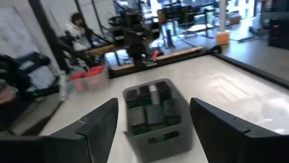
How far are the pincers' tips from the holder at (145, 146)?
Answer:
About 185 mm.
